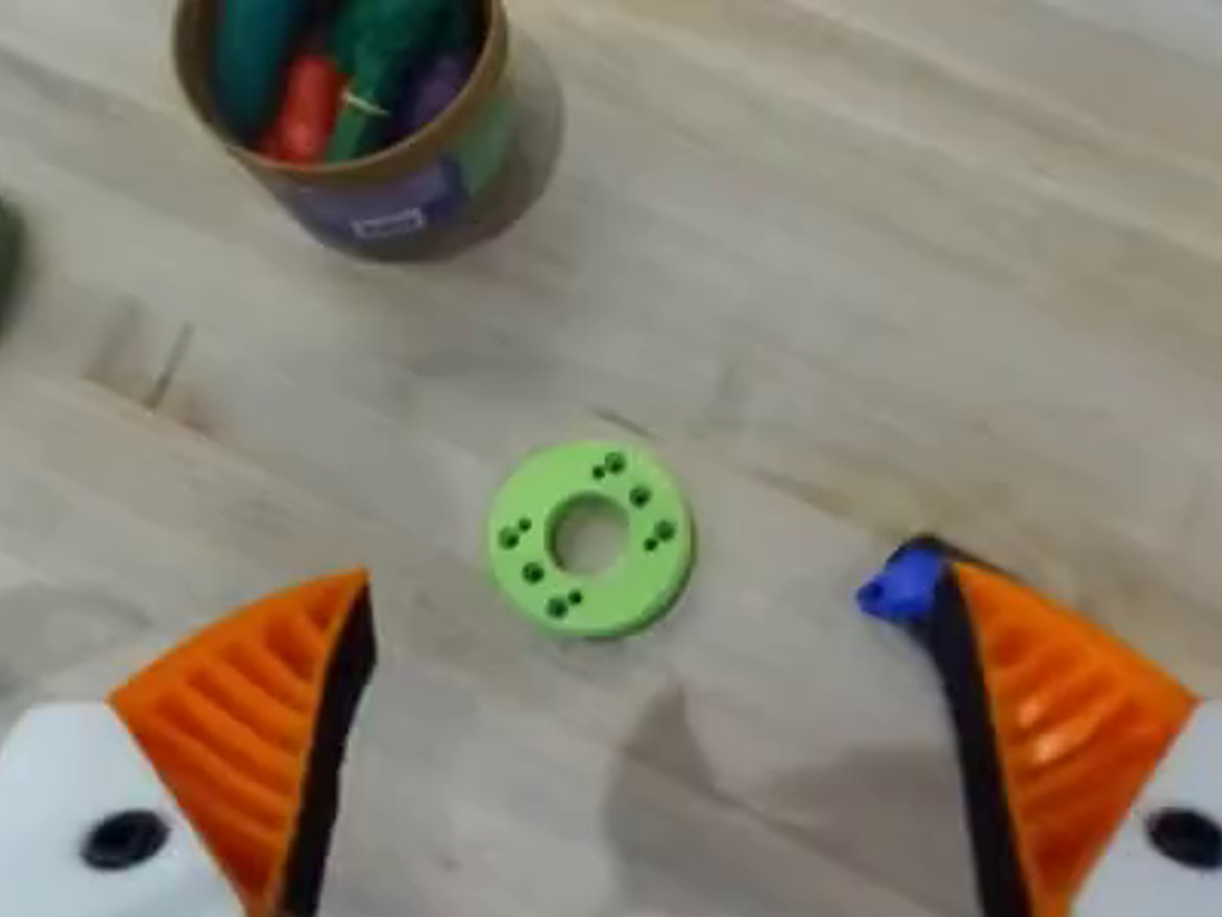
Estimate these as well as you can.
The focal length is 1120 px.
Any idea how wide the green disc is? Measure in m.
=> approx. 0.089 meters
